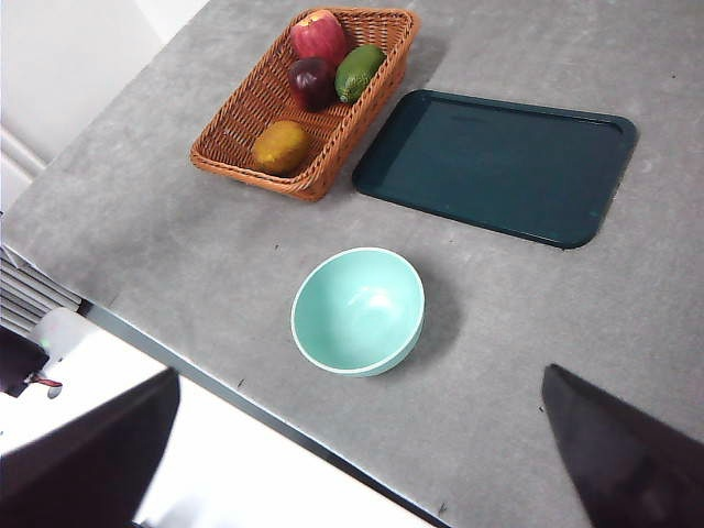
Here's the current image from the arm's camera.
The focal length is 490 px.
Looking at this photo directly, which side of the picture is the plate located at (495, 165) on, left or right? Return JSON.
Answer: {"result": "right"}
Should a rope on the plate located at (495, 165) be pulled rightwards to centre it in the frame? Return JSON.
Answer: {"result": "no"}
